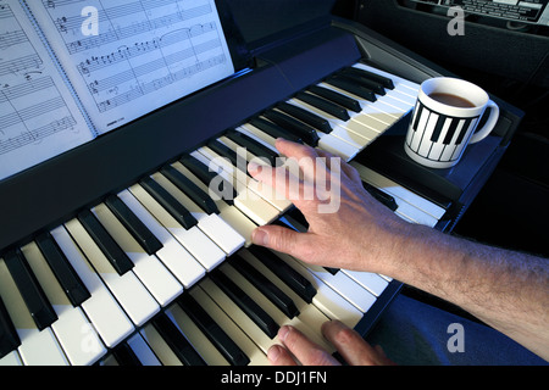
depth reading for the white piano key at pixel column 67, row 315 (centimetres) ... 32.7
